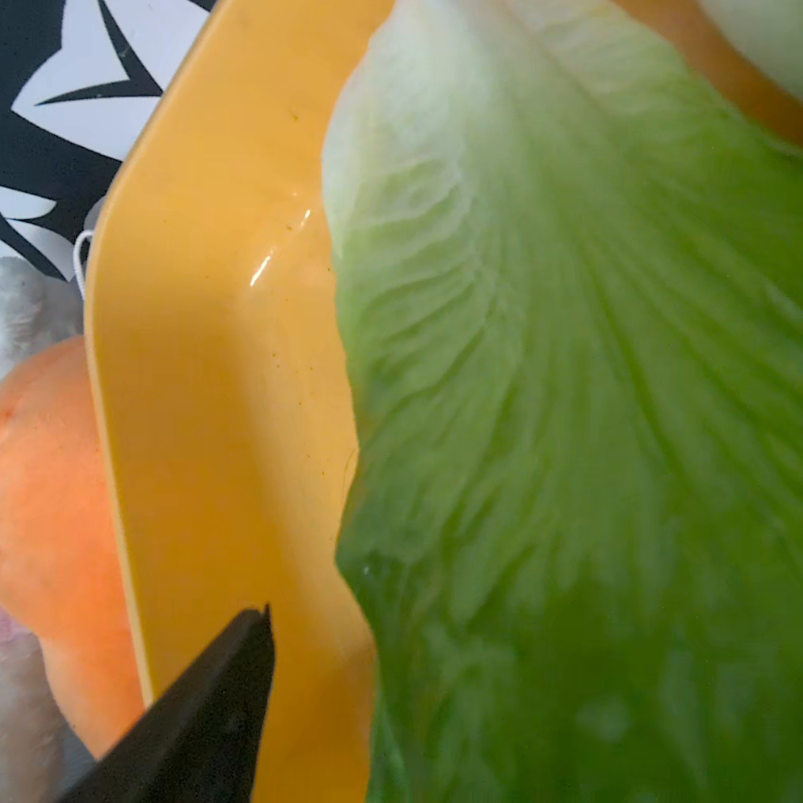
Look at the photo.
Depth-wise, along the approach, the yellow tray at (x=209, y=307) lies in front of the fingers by 15.4cm.
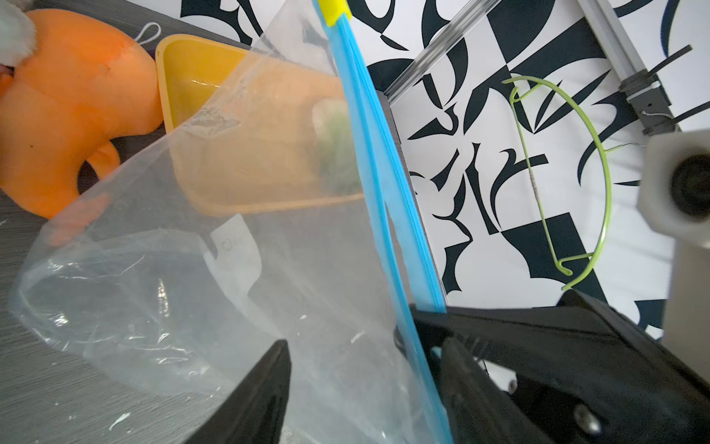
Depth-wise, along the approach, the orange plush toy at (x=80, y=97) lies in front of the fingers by 20.3cm.
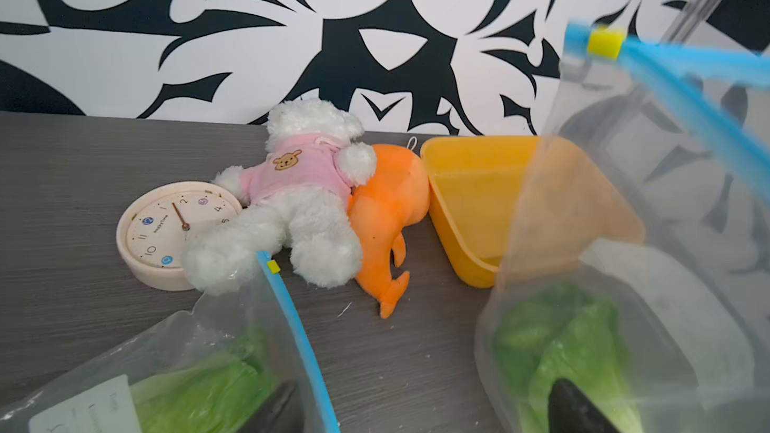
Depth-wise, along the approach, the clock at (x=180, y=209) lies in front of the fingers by 30.5cm.
